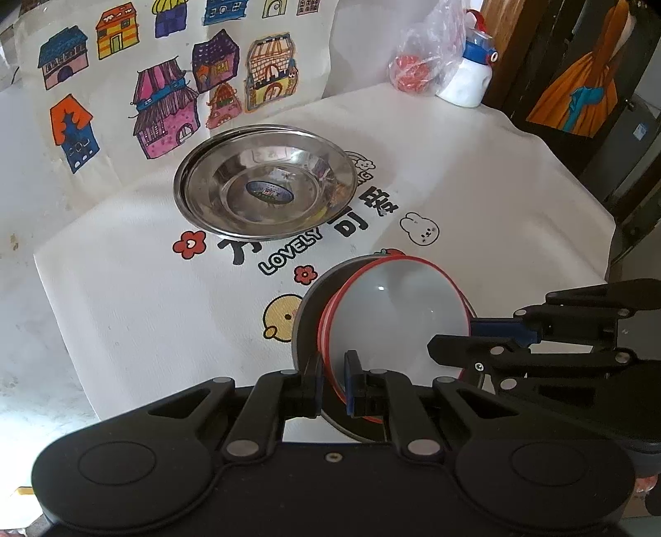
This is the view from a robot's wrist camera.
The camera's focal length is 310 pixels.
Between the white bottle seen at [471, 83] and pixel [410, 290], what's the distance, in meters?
0.480 meters

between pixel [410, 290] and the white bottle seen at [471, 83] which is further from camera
the white bottle seen at [471, 83]

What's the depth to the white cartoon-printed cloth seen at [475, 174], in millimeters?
366 millimeters

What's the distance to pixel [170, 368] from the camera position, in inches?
7.9 inches

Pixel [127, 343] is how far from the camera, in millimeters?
201 millimeters

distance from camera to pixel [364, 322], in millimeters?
167 millimeters

